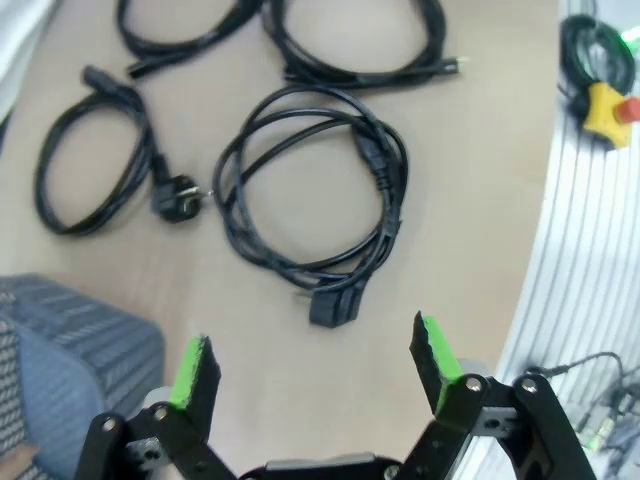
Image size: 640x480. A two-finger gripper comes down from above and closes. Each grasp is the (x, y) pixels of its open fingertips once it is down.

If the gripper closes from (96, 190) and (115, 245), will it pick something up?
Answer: Yes

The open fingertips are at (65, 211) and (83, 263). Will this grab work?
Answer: No

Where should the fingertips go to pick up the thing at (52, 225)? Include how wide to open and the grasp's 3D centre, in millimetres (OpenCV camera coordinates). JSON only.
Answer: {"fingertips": [[104, 187], [126, 231]], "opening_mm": 49, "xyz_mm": [-191, -33, 299]}

